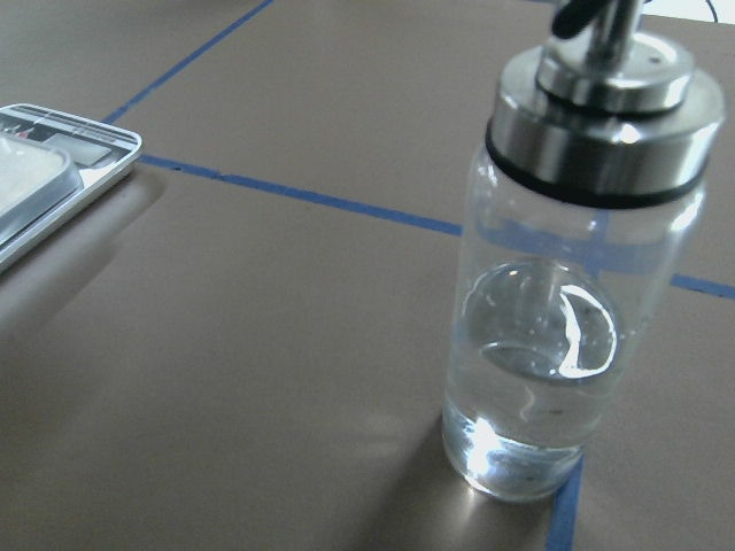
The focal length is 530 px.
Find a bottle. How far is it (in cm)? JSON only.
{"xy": [586, 195], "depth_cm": 11.8}
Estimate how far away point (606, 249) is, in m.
0.13
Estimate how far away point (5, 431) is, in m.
0.25
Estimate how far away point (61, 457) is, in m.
0.24
